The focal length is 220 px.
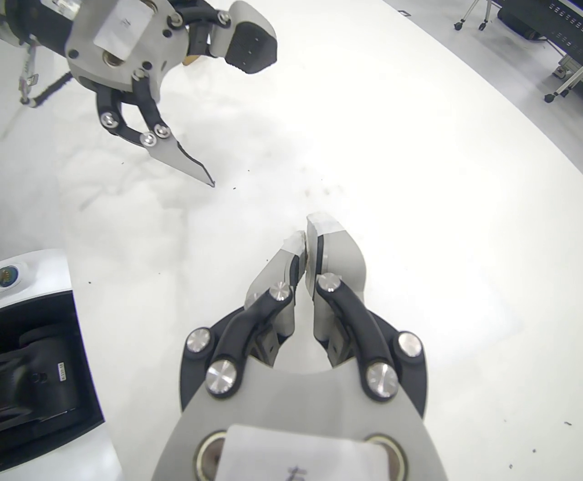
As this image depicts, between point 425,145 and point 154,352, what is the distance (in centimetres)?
35.3

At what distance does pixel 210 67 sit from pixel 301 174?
0.751ft

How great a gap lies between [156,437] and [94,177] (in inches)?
10.11

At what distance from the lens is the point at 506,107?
302 millimetres

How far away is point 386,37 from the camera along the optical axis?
35.9cm

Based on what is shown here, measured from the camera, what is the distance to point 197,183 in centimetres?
22.5

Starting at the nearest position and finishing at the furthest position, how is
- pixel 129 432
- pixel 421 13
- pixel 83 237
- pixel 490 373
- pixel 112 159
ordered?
1. pixel 129 432
2. pixel 490 373
3. pixel 83 237
4. pixel 112 159
5. pixel 421 13

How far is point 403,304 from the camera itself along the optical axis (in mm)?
187

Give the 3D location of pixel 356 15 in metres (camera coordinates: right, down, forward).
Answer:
(0.119, -0.401, 0.389)

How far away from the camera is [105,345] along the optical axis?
0.164m

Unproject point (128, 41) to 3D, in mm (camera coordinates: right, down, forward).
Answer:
(-100, -112, 119)

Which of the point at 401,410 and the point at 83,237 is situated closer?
the point at 401,410

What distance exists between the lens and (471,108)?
295 mm

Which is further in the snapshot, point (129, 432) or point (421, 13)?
point (421, 13)

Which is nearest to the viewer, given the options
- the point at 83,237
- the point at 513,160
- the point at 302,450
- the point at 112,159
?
the point at 302,450

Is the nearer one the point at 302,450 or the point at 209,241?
the point at 302,450

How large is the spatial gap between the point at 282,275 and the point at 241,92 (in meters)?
0.279

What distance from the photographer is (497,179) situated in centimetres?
24.8

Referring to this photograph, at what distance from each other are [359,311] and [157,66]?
18.6cm

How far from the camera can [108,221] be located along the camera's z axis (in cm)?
20.5

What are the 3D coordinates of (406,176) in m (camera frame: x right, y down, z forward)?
(0.126, -0.056, 0.242)

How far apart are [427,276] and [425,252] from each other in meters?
0.024

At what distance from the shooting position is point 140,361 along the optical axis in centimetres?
16.2
